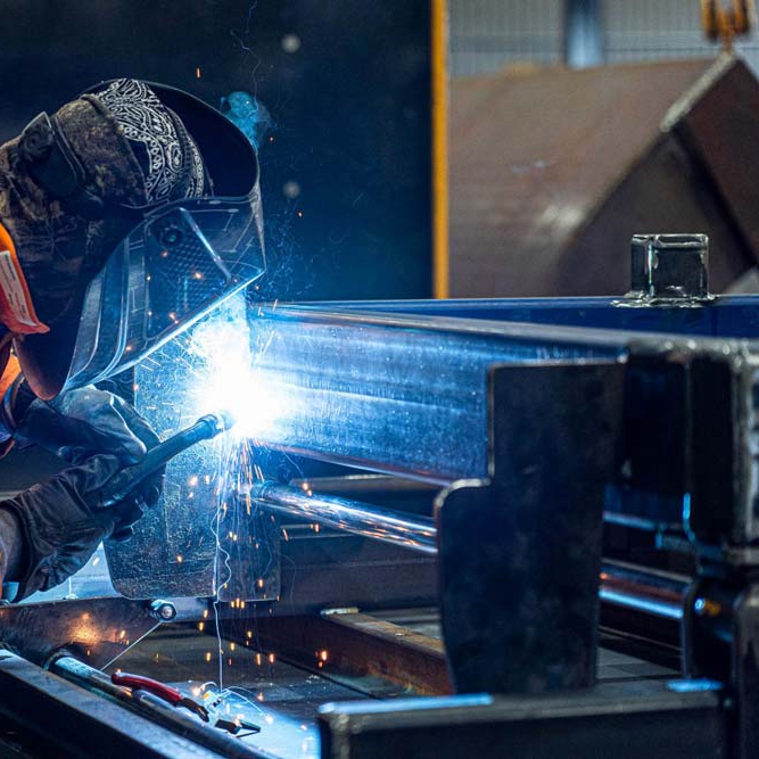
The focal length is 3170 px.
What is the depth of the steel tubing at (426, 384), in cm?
329.4
